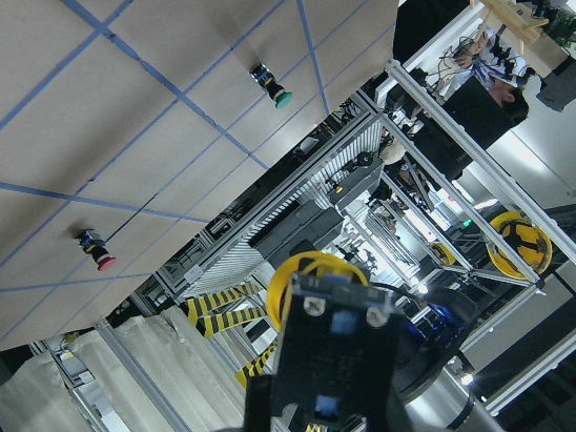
How far is the spot at (207, 190) from me, looking through this camera?
A) 787 millimetres
B) 1243 millimetres
-> B
Find the distance between the spot at (151, 34) and the camera.
A) 283 millimetres
B) 2729 millimetres
C) 1282 millimetres
D) 602 millimetres
-> D
Is the spot at (221, 147) nearer to the camera than the spot at (79, 305), or the other way round?
A) the spot at (221, 147)
B) the spot at (79, 305)
-> A
hey which is further back, the spot at (61, 278) or the spot at (345, 74)
A) the spot at (345, 74)
B) the spot at (61, 278)
-> A
What distance is the spot at (254, 114) from the camera at?
A) 499 millimetres
B) 1051 millimetres
-> B
Can you measure the spot at (79, 305) to the spot at (61, 278)?
A) 1218 millimetres
B) 564 millimetres
C) 2633 millimetres
D) 261 millimetres
-> D
